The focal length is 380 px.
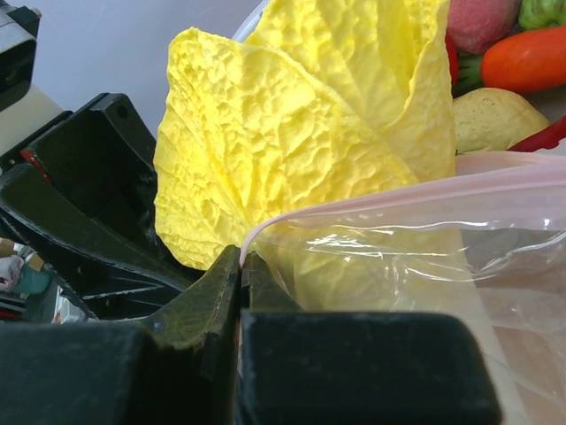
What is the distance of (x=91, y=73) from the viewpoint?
1.883 feet

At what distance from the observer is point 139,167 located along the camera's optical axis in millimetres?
209

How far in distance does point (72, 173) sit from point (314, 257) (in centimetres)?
13.2

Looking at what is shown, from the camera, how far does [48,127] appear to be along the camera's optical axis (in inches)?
7.21

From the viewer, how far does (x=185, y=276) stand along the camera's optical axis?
0.606 feet

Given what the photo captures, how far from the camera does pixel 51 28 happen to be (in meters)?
0.516

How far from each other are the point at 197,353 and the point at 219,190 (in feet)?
0.332

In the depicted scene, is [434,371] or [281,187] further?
[281,187]

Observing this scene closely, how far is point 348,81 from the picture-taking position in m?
0.129

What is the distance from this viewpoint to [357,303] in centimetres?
13.3

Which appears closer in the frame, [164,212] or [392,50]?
[392,50]

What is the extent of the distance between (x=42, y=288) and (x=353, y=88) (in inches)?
169.24

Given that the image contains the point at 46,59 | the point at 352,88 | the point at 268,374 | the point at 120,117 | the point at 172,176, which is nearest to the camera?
the point at 268,374

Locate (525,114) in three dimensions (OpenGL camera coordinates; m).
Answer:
(0.153, 0.062, -0.248)

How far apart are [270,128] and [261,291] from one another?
59 millimetres

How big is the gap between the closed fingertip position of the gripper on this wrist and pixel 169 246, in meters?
0.043

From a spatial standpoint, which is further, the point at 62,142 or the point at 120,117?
the point at 120,117

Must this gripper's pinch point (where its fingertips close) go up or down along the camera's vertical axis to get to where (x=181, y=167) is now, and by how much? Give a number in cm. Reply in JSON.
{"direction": "up", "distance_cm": 3.6}

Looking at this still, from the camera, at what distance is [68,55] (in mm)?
546

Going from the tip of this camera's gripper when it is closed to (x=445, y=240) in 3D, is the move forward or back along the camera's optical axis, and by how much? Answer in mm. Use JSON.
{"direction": "back", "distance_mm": 18}

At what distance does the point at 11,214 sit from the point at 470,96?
0.936ft

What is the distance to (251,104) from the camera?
133 millimetres

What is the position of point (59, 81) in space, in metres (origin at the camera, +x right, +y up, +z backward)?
(-0.350, 0.206, -0.568)

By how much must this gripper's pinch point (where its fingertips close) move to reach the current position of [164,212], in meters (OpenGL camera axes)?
(-0.039, 0.017, -0.021)

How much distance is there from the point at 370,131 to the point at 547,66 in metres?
0.198

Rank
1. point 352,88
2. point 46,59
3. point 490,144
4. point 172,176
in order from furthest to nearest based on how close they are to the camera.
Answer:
point 46,59, point 490,144, point 172,176, point 352,88

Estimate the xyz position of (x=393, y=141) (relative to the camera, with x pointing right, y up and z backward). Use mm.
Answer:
(37, 24, -129)
